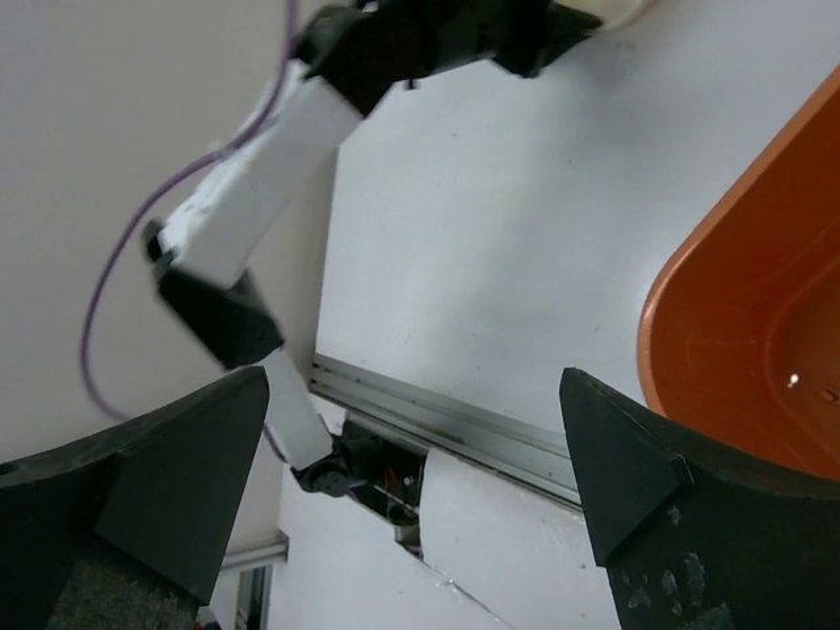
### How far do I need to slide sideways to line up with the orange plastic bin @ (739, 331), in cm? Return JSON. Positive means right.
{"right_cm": 20.5}

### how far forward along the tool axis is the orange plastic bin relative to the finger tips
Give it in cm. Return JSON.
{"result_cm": 12.4}

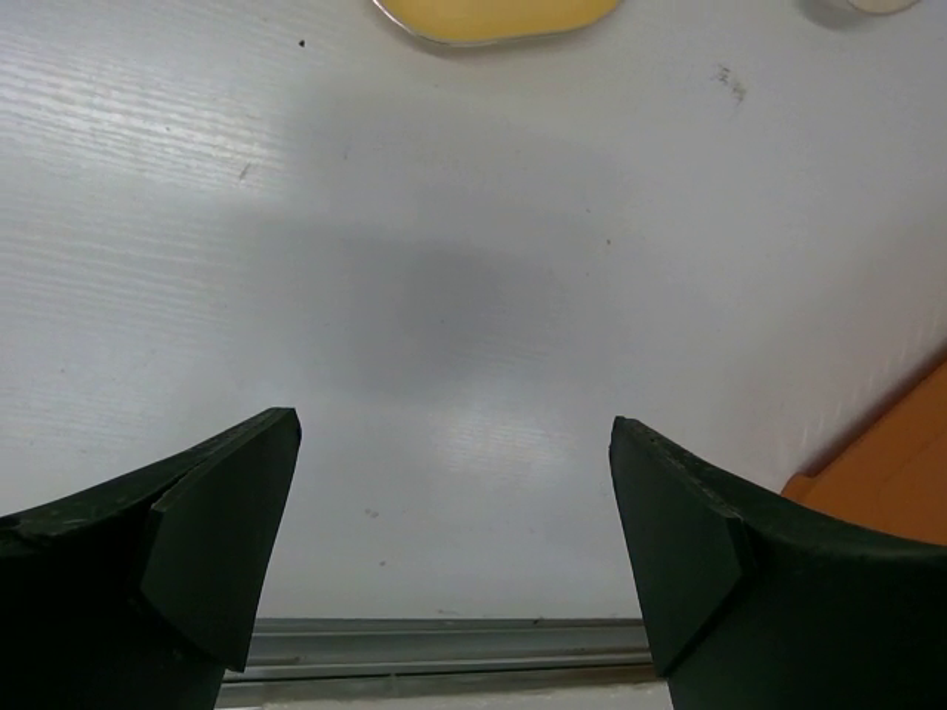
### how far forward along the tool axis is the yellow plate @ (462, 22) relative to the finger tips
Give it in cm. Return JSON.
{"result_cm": 21.6}

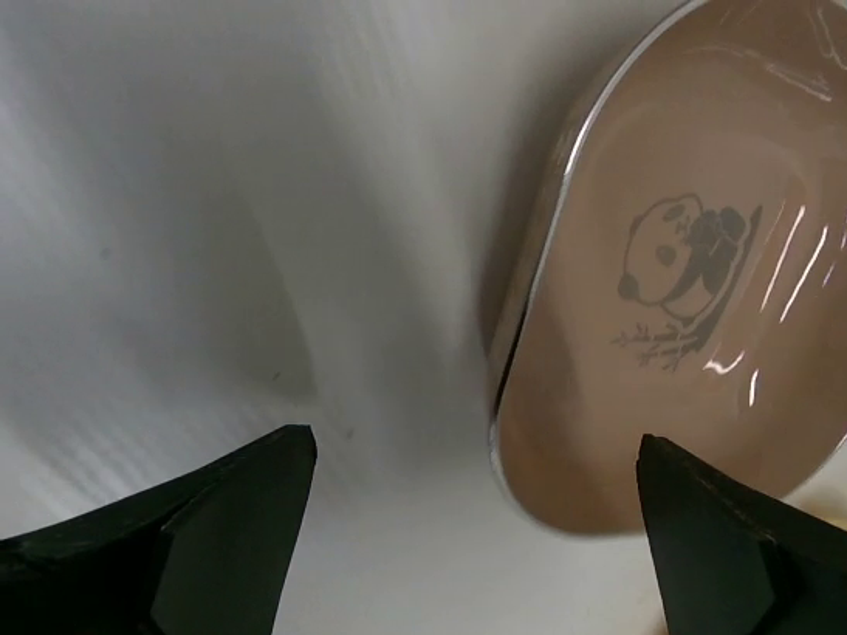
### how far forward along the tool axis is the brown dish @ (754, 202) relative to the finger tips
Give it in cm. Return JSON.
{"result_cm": 7.9}

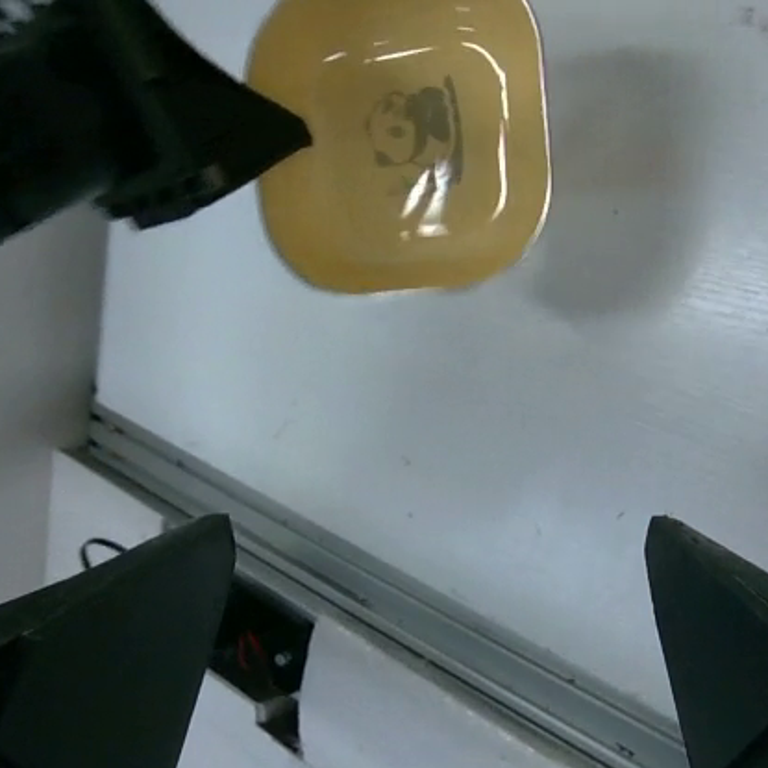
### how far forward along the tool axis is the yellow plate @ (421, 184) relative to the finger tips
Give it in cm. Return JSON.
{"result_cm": 24.8}

